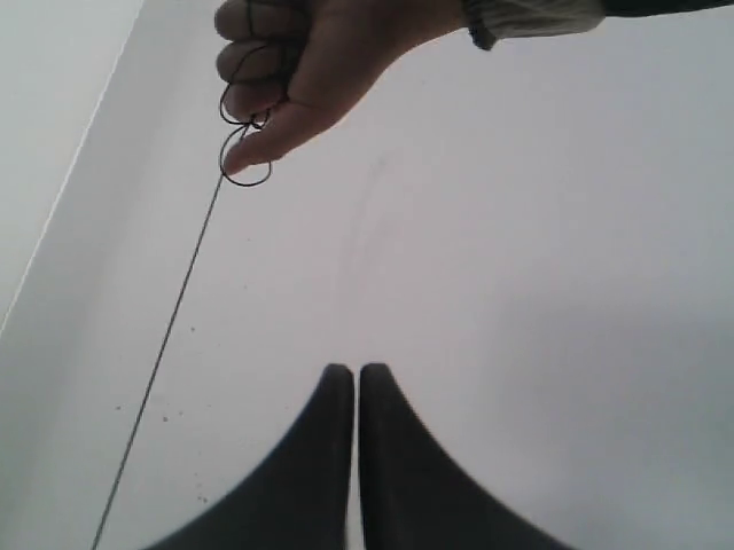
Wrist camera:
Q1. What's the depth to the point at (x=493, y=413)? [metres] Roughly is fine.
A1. It's roughly 0.66 m from the lens.

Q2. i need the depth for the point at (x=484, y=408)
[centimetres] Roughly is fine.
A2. Estimated at 67 cm.

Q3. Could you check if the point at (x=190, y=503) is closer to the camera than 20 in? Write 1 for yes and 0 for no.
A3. 0

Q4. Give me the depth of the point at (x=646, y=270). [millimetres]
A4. Roughly 673 mm.

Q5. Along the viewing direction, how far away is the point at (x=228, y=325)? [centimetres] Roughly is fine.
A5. Its depth is about 84 cm.

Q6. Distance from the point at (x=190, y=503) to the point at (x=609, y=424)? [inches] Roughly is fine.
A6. Estimated: 21 in.

